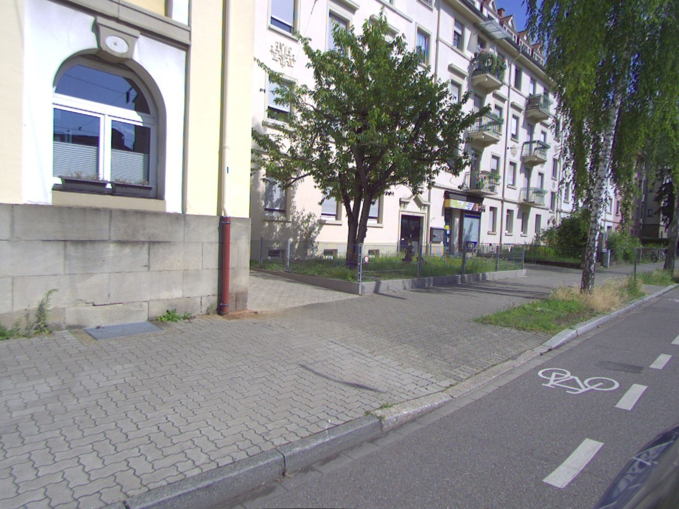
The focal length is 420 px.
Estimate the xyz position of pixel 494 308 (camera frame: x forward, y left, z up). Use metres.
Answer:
(8.87, -3.14, -1.06)

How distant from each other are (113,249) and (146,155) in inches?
63.8

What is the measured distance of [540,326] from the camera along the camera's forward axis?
752cm

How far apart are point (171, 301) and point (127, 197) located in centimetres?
158

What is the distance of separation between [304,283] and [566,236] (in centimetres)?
2262

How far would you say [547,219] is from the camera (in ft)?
118

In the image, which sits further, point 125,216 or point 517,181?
point 517,181

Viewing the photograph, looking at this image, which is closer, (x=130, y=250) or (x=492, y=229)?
(x=130, y=250)

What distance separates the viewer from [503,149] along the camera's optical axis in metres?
28.8

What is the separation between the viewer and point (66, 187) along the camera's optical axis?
5.18m

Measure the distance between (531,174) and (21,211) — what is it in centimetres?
3413

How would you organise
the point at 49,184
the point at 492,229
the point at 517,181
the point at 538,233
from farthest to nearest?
the point at 538,233
the point at 517,181
the point at 492,229
the point at 49,184

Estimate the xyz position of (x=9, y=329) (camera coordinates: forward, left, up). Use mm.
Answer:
(4644, 3845, -848)

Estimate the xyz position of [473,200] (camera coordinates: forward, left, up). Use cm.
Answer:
(2552, -784, 306)

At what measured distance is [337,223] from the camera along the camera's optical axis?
57.6 feet

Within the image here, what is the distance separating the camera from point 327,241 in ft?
56.4

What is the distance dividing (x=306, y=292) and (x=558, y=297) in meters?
5.87

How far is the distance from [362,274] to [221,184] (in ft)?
18.1

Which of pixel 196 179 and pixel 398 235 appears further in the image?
pixel 398 235

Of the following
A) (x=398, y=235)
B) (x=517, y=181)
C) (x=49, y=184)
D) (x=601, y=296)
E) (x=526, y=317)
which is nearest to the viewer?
(x=49, y=184)

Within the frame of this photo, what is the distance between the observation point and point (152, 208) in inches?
235

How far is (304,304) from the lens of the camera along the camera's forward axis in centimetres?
805

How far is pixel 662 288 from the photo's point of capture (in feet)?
51.2
